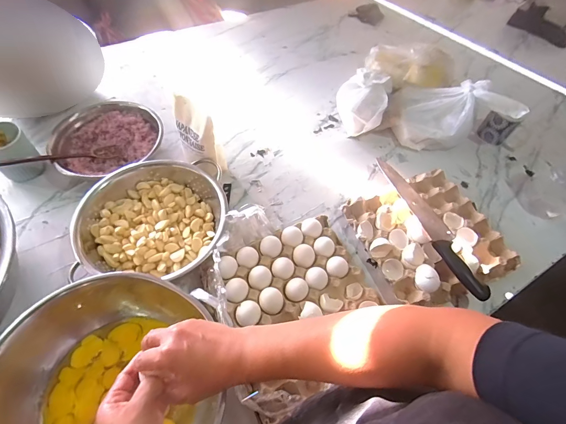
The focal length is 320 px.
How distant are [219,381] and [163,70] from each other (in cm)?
98.6

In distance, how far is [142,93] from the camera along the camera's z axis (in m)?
0.91

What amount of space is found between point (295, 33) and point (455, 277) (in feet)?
3.18

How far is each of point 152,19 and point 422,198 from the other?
1.91 meters

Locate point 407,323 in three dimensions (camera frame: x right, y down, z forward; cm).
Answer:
(11.5, 10.3, 29.2)

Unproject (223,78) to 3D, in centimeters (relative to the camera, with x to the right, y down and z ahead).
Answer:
(-19.4, -43.5, 103.3)

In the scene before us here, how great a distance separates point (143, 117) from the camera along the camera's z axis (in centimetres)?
79.3

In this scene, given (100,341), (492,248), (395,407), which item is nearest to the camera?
(395,407)

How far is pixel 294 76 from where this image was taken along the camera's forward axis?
1051 millimetres

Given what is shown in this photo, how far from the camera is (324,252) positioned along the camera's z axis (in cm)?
60.8

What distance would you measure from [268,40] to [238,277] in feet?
3.02

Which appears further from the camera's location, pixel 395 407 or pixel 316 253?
pixel 316 253

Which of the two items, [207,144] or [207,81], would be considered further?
[207,81]

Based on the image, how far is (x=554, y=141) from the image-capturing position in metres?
0.86

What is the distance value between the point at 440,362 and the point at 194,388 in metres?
0.24

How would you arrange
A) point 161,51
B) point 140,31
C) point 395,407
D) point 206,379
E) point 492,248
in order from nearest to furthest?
point 395,407, point 206,379, point 492,248, point 161,51, point 140,31

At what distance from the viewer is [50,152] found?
69.7cm

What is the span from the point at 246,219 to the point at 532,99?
961mm

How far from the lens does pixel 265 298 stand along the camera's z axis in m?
0.55

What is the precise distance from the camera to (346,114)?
2.732 feet

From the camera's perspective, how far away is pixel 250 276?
0.57 metres

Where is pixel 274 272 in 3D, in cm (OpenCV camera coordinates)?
(-1.5, 11.2, 58.1)

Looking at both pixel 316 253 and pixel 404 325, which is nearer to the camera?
pixel 404 325
